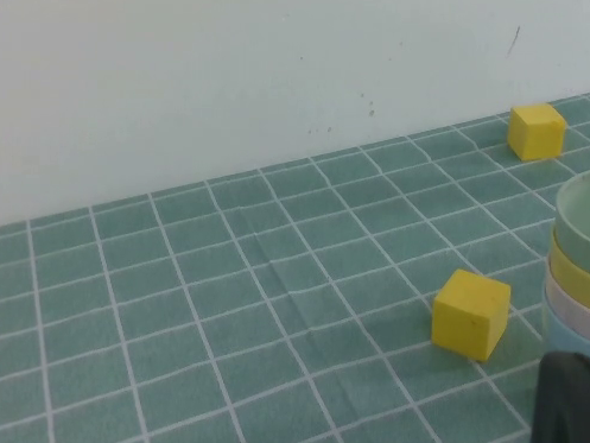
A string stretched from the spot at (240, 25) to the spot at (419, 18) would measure 16.1 cm.
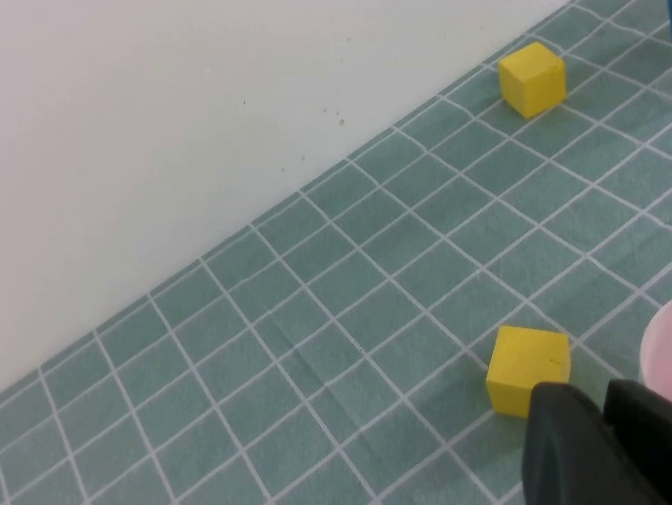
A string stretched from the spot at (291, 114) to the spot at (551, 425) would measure 44.2 cm.
